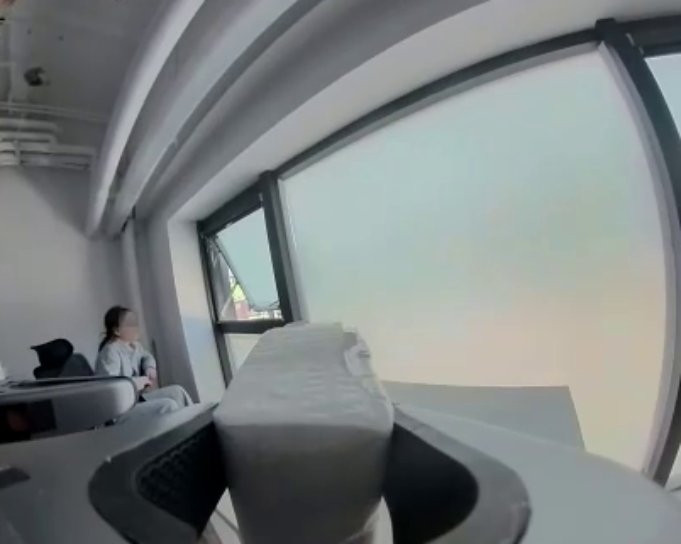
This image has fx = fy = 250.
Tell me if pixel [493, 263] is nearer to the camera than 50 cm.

No

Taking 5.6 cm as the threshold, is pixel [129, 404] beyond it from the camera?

Yes

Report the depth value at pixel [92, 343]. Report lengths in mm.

Roughly 1643 mm.

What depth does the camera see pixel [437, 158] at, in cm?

90.4 cm or so.

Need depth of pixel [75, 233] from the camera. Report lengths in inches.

Pixel [75, 233] sits about 64.8 in away.

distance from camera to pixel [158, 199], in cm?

Roughly 166.4 cm.

